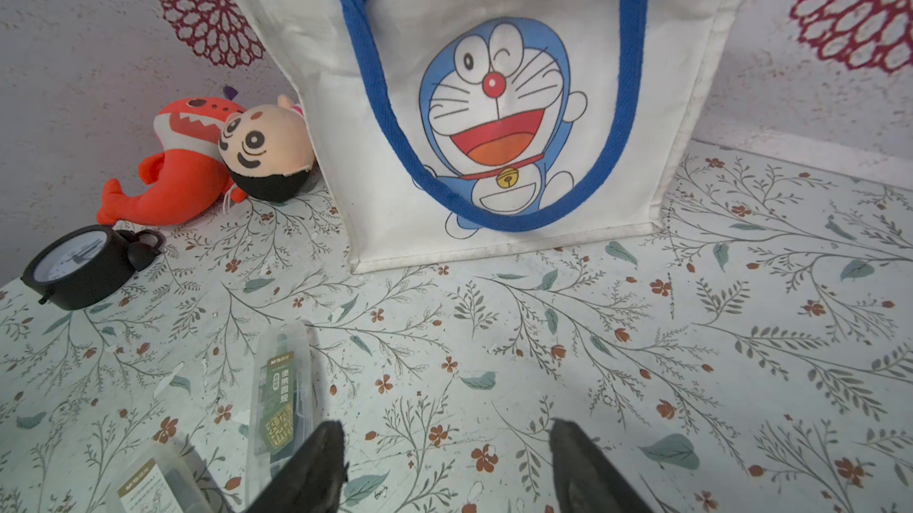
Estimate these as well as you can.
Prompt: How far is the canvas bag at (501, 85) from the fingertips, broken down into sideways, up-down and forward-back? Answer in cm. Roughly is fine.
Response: right: 4 cm; up: 8 cm; forward: 21 cm

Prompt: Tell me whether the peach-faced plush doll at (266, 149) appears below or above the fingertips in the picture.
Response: above

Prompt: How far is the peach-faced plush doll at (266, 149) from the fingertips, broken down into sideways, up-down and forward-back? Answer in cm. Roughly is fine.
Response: left: 21 cm; up: 1 cm; forward: 34 cm

